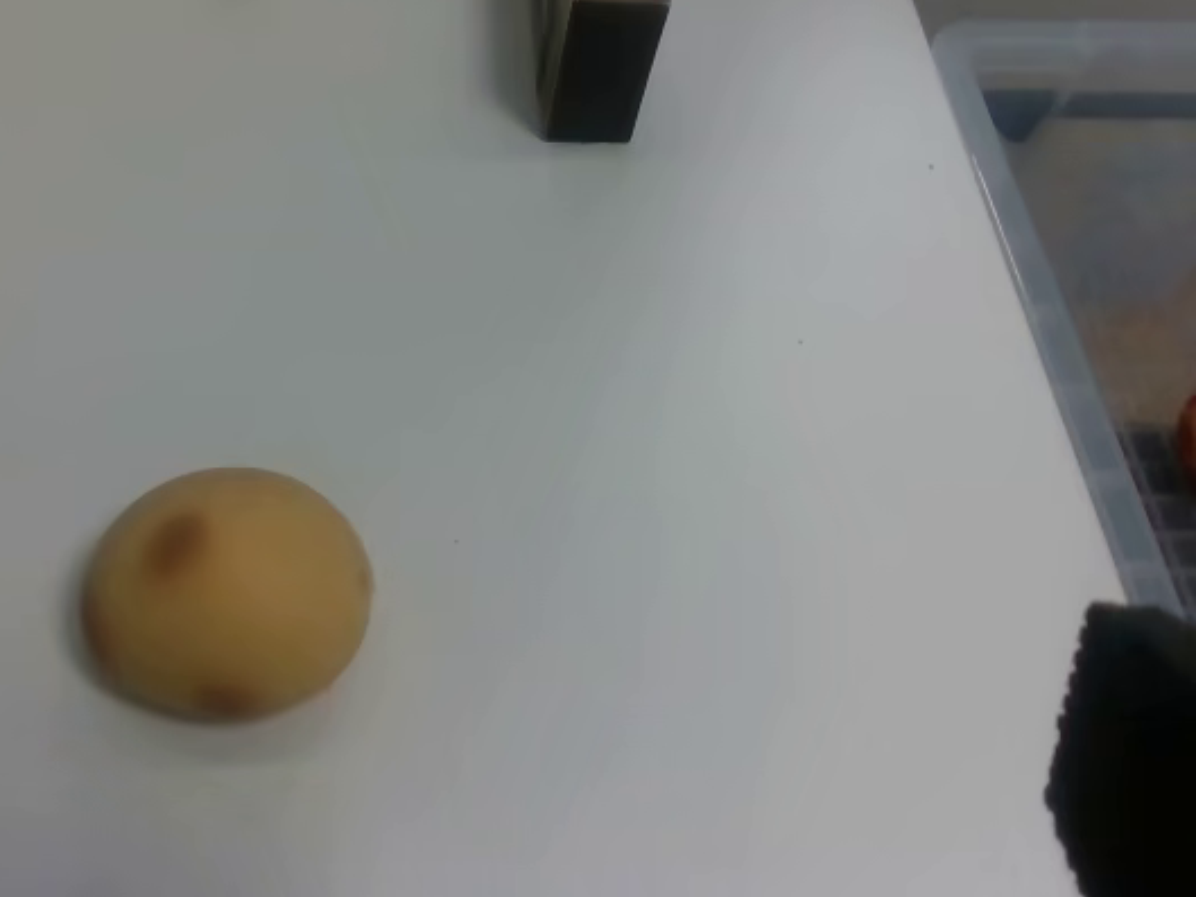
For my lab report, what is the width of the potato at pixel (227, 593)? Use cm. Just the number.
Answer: 7.6
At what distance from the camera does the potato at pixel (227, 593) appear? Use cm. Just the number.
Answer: 34.2
